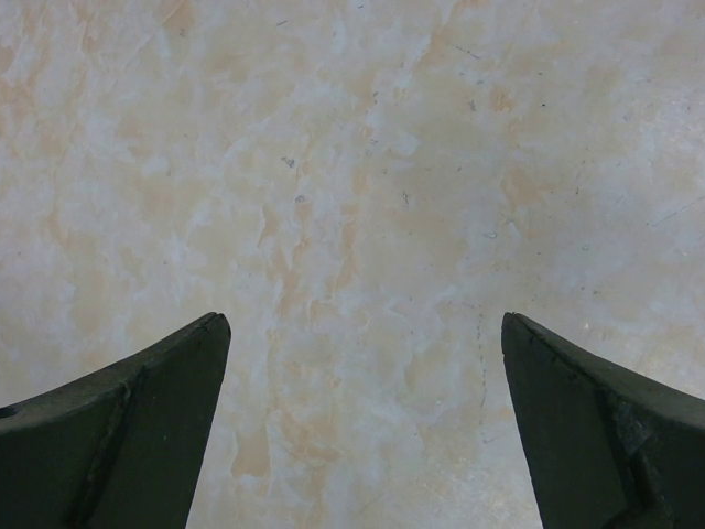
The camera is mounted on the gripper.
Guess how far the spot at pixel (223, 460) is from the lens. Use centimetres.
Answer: 31.6 centimetres
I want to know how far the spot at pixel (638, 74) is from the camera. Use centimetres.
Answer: 22.5 centimetres
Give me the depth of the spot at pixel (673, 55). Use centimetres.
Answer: 21.9 centimetres
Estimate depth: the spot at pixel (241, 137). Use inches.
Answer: 12.4 inches
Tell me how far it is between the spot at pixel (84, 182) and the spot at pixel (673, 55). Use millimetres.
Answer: 395 millimetres
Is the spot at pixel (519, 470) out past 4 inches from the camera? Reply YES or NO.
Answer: YES
